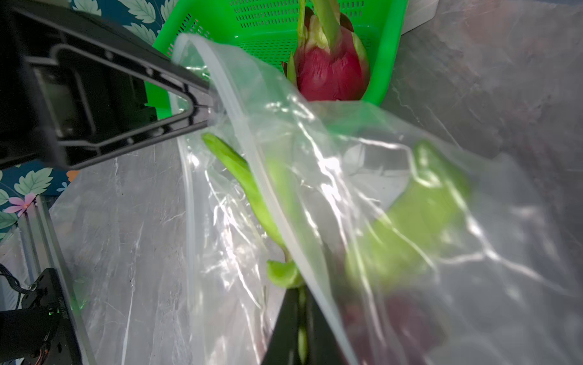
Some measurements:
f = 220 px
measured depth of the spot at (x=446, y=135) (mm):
247
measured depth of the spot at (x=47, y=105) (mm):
93
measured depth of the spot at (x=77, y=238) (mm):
437
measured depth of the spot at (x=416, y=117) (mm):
266
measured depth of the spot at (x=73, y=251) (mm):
430
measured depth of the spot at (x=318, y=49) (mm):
187
